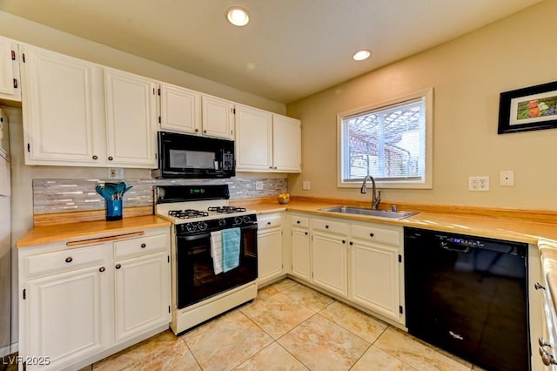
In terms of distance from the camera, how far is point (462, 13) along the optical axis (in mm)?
1707

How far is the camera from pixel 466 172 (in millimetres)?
1986

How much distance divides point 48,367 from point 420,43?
3.66 metres

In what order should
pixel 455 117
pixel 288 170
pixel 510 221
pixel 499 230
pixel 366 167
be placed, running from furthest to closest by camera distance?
pixel 288 170, pixel 366 167, pixel 455 117, pixel 510 221, pixel 499 230

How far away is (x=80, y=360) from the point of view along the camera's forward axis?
1500mm

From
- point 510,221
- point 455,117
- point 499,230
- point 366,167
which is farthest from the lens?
point 366,167

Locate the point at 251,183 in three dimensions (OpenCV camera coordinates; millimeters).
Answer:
(-366, -30, 3152)

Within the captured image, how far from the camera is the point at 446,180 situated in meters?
2.10

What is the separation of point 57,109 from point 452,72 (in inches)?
126

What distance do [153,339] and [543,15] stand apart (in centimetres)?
377

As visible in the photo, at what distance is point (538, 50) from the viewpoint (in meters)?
1.66

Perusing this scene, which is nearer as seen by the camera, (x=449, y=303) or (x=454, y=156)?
(x=449, y=303)

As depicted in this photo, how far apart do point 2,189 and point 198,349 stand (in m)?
1.72

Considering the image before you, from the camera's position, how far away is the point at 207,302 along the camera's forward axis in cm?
198

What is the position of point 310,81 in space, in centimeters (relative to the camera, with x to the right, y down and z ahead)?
(39, -128, 281)

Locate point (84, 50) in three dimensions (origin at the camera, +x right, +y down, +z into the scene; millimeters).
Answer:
(-1673, -1169, 1975)

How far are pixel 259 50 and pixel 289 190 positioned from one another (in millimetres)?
2044

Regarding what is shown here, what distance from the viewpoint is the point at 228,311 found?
216 cm

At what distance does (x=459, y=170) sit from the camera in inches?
79.5

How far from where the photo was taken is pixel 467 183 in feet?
6.48

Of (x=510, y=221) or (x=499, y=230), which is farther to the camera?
(x=510, y=221)

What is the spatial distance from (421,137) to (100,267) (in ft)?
9.57

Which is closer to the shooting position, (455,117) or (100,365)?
(100,365)
